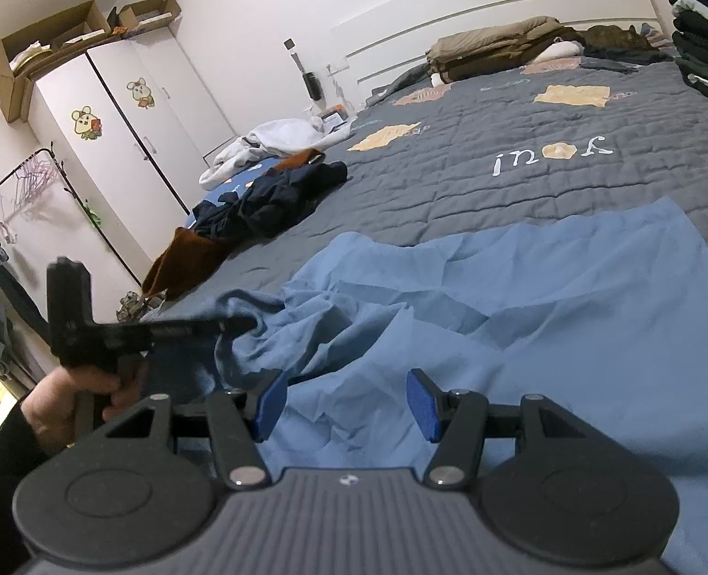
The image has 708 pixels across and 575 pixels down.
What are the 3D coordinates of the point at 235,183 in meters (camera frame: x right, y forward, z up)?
(-0.404, 1.080, 0.358)

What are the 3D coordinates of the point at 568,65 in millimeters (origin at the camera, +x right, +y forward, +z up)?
(746, 816, 774)

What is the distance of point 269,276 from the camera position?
1.675 feet

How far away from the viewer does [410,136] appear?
2.600 feet

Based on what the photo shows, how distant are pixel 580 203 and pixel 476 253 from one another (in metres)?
0.15

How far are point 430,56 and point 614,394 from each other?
58.95 inches

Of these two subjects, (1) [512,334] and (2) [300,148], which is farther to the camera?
(2) [300,148]

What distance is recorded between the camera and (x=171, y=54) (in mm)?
1801

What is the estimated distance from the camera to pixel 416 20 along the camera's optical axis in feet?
4.26

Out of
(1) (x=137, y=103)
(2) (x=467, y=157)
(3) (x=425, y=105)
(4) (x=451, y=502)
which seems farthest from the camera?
(1) (x=137, y=103)

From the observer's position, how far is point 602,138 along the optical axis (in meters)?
0.39

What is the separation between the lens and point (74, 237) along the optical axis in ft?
5.52

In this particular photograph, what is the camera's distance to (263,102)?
81.72 inches

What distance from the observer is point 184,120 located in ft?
6.42

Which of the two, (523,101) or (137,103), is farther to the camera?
(137,103)

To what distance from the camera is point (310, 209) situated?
2.139 feet

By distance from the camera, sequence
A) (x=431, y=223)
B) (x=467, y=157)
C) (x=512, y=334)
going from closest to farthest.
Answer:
(x=512, y=334) → (x=431, y=223) → (x=467, y=157)

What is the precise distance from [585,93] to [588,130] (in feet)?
0.97

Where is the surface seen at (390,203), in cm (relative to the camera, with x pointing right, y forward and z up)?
(5.6, 51.5, 13.1)

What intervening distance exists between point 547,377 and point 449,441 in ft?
0.52

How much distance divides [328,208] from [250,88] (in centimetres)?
199.2

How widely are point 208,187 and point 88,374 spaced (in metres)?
1.11
